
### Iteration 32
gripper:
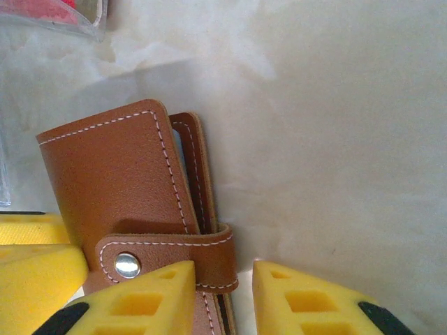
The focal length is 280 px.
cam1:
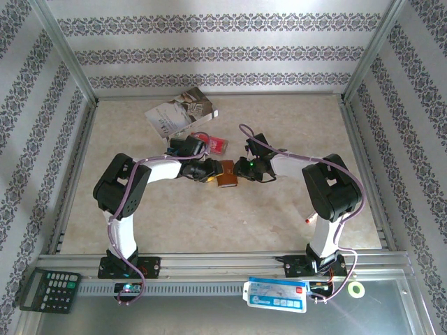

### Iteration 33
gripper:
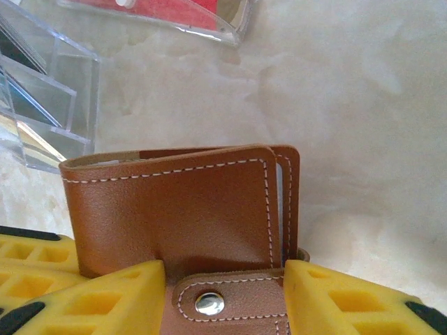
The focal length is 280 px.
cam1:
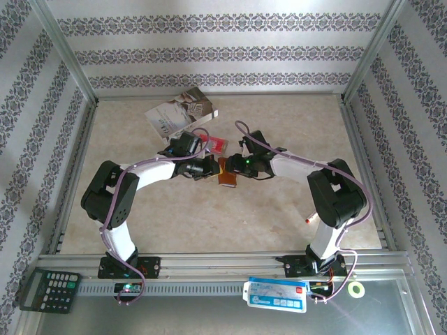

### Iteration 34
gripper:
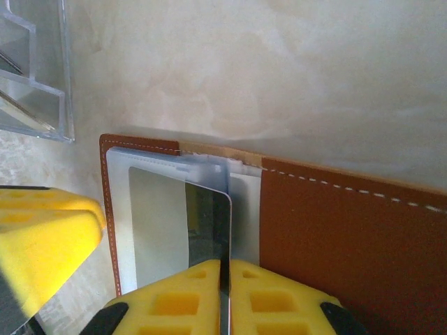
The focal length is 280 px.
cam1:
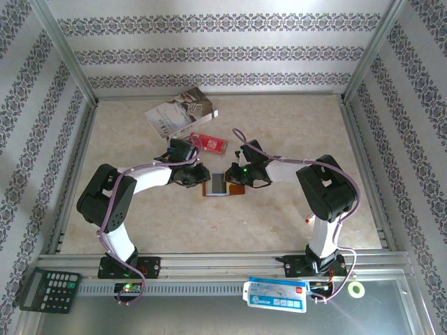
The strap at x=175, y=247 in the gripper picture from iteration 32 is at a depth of 3.5 inches.
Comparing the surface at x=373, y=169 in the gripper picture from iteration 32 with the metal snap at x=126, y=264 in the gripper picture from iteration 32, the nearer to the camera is the surface at x=373, y=169 in the gripper picture from iteration 32.
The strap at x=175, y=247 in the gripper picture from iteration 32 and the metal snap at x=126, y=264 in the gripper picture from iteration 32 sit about 0.8 inches from each other.
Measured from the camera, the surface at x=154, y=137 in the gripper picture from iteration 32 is 3.4 inches away.
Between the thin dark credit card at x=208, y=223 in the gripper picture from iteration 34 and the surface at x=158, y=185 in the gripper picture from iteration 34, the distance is 1.2 inches.
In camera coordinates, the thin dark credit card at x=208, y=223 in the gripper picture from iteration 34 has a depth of 3.7 inches.
